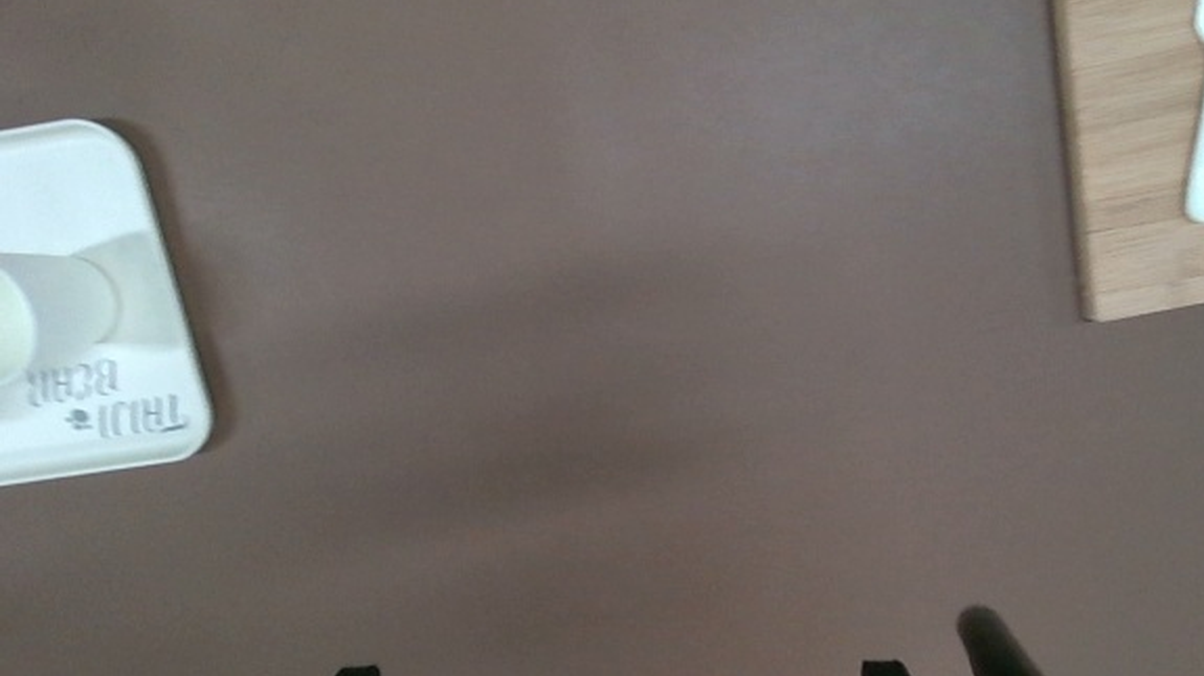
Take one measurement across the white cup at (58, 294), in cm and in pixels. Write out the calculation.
Physical span ≈ 7.2 cm
Edge pixels: (58, 256), (58, 365)
Span in pixels = 365 - 256 = 109 px
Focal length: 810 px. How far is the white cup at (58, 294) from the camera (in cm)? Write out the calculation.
Depth = focal length * physical span / span in pixels = 810 * 7.2 / 109 = 53.5 cm
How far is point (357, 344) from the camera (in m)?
0.523
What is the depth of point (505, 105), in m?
0.484
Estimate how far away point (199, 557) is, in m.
0.563
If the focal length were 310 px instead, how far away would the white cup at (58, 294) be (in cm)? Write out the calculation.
Depth = focal length * physical span / span in pixels = 310 * 7.2 / 109 = 20.5 cm
